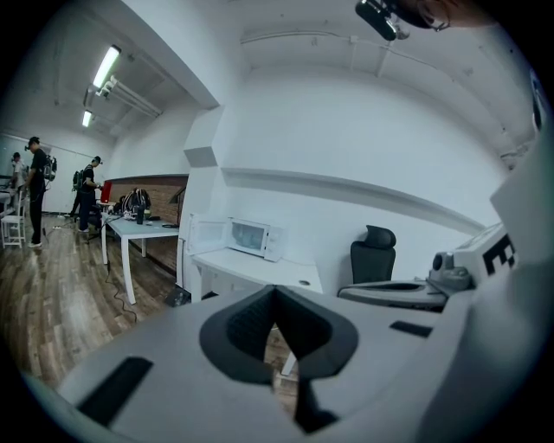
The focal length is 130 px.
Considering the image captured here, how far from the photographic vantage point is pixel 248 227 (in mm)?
1015

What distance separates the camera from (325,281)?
1.137 m

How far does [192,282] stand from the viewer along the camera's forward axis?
0.773 metres

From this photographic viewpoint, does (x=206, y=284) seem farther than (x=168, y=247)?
No

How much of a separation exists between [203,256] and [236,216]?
644 millimetres

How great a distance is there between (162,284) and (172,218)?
0.892 m

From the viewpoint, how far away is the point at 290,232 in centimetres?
121.5

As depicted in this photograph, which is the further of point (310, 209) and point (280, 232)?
point (310, 209)

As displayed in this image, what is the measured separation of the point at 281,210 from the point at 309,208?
0.261 m

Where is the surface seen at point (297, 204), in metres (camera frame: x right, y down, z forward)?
(0.187, -0.155, 1.208)

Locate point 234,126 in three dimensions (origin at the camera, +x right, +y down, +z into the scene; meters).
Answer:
(-0.469, -1.026, 1.197)

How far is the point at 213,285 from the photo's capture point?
131.5 cm

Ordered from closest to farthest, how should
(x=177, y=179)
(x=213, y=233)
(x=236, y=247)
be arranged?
(x=213, y=233) → (x=236, y=247) → (x=177, y=179)

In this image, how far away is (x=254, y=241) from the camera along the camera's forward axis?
3.295 feet

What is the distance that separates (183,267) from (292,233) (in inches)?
49.62

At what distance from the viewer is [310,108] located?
1038mm

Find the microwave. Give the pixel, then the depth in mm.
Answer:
(251, 236), 1012 mm

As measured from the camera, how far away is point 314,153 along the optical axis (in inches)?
40.29
